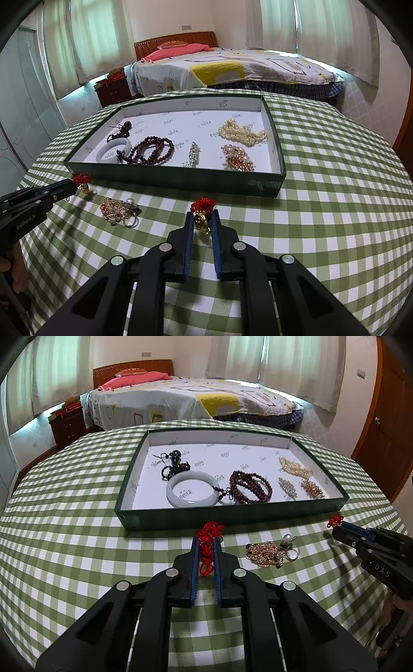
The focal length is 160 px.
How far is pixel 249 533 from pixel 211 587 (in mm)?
75

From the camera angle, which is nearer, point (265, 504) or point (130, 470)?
point (265, 504)

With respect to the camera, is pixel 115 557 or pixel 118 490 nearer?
pixel 115 557

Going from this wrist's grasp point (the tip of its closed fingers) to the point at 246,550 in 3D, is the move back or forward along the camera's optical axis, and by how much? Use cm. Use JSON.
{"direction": "forward", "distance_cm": 2.5}

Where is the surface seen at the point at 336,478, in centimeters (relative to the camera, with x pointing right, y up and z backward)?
(31.5, 6.1, -29.0)

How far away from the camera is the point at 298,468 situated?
0.266 m

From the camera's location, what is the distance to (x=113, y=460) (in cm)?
25.9

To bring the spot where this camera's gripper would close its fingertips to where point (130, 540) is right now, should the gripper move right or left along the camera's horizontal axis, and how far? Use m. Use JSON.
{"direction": "left", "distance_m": 0.082}

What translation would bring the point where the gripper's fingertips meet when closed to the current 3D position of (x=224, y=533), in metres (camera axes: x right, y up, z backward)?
(0.020, 0.001, -0.040)

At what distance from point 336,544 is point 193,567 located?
0.684 ft

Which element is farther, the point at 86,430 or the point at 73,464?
the point at 86,430

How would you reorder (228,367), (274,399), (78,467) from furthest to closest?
(228,367) > (274,399) > (78,467)

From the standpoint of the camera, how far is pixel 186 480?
0.224 m

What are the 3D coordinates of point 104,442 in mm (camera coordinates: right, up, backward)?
(-253, 149, -314)

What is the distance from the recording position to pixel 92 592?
106mm

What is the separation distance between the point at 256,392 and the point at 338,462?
0.916 metres

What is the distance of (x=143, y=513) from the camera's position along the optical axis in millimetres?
140

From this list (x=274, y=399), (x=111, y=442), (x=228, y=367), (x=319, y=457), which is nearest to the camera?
(x=111, y=442)

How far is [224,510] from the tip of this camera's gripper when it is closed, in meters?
0.040

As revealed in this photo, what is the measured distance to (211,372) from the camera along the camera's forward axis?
1590 mm

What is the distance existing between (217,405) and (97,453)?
16.87 inches

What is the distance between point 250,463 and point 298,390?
1.551 m

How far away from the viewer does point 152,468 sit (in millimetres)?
242

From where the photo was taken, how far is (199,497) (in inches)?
8.04

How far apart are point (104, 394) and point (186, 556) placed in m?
1.577

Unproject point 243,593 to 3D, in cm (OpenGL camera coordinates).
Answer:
(1.6, -4.1, -6.2)

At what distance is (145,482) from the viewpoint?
0.711ft
